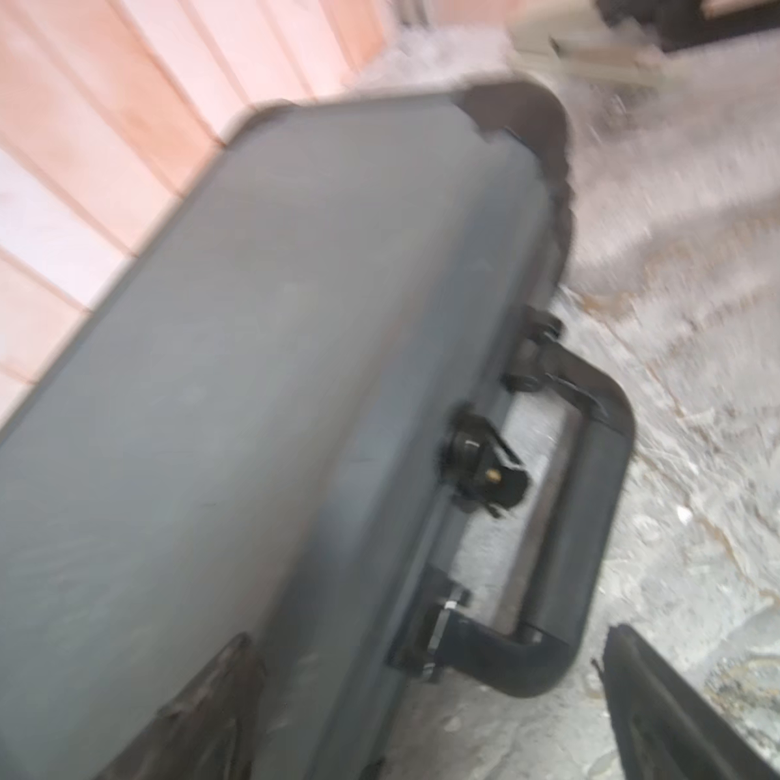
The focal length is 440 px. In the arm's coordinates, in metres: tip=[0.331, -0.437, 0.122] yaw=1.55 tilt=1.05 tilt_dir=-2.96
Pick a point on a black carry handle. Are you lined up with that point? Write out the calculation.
Black carry handle: pixel (519, 663)
Going straight down, the gripper lands at: (506, 660)
Gap right in the image ≈ 0.004 m
Gap up in the image ≈ 0.000 m
Image right, in the arm's axes = (cos(yaw), sin(yaw)) = (cos(1.55), sin(1.55)) = (0.021, 1.000)
Image up, in the arm's axes = (-sin(yaw), cos(yaw)) = (-1.000, 0.021)
Move = gap right * image right + gap up * image up = 0.004 * (0.021, 1.000) + 0.000 * (-1.000, 0.021) = (0.000, 0.004) m
Target = tip + move = (0.331, -0.437) + (0.000, 0.004) = (0.331, -0.433) m
Distance to move = sqrt(0.000^2 + 0.004^2) = 0.004 m
Lined up (within 0.02 m)? 0.004 < 0.02, so yes
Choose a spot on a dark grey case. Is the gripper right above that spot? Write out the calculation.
Dark grey case: pixel (172, 595)
Going straight down, the gripper lands at: (506, 660)
Gap right in the image ≈ -0.088 m
Gap up in the image ≈ 0.015 m
Image right, in the arm's axes = (cos(yaw), sin(yaw)) = (cos(1.55), sin(1.55)) = (0.021, 1.000)
Image up, in the arm's axes = (-sin(yaw), cos(yaw)) = (-1.000, 0.021)
Move = gap right * image right + gap up * image up = -0.088 * (0.021, 1.000) + 0.015 * (-1.000, 0.021) = (-0.017, -0.088) m
Target = tip + move = (0.331, -0.437) + (-0.017, -0.088) = (0.314, -0.525) m
Distance to move = sqrt((-0.017)^2 + (-0.088)^2) = 0.090 m
Lined up (within 0.02 m)? 0.090 >= 0.02, so no
